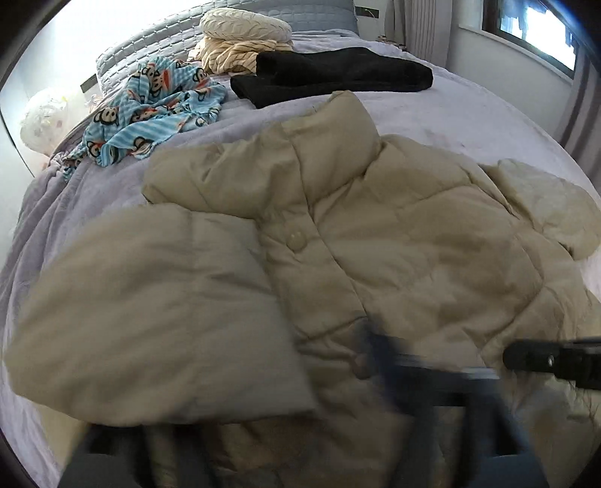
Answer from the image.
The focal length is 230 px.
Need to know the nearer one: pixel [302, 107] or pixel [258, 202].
pixel [258, 202]

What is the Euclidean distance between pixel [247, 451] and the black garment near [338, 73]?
57.1cm

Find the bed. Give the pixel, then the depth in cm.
[469, 112], 34.2cm

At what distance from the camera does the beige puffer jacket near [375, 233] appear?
16.5cm

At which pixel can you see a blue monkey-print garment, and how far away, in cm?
[150, 109], 34.9cm

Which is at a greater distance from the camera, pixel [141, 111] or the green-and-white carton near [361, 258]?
no green-and-white carton visible

